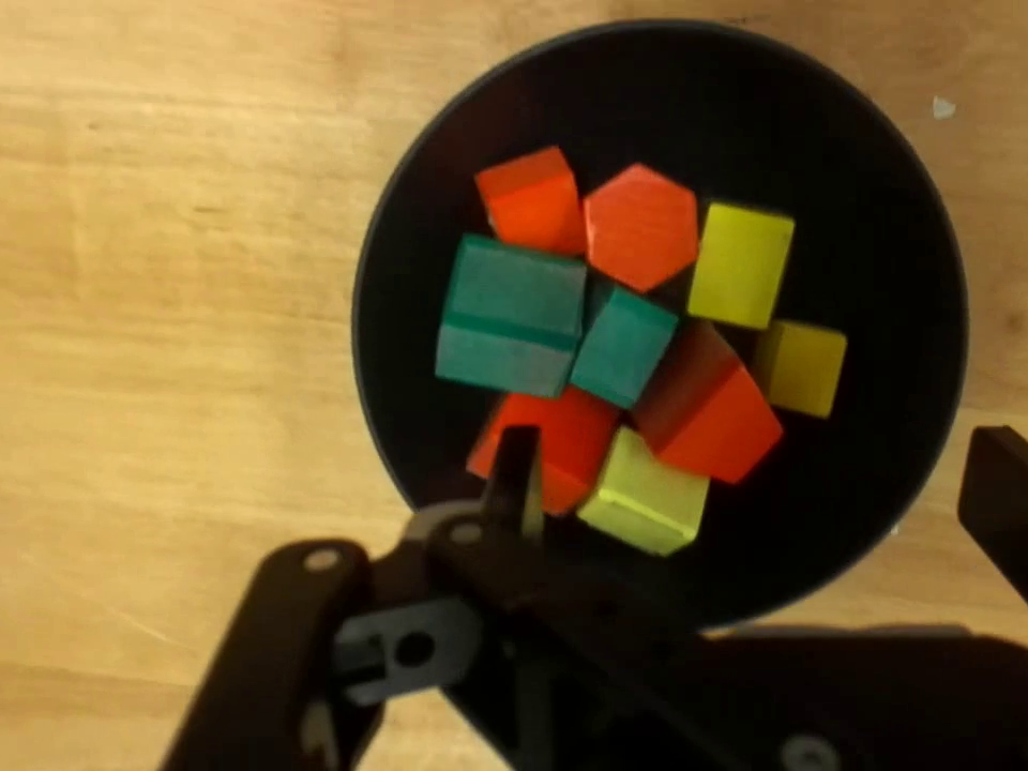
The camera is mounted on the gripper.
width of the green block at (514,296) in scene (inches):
1.6
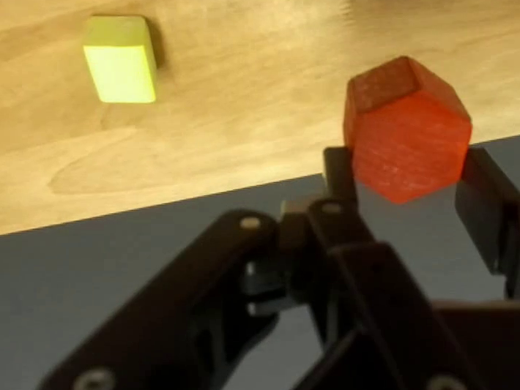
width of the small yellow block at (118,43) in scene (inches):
1.2
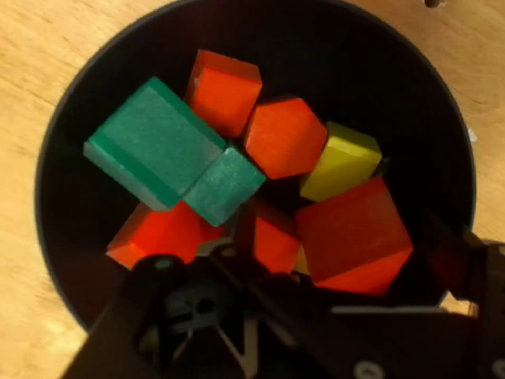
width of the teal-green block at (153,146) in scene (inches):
1.6
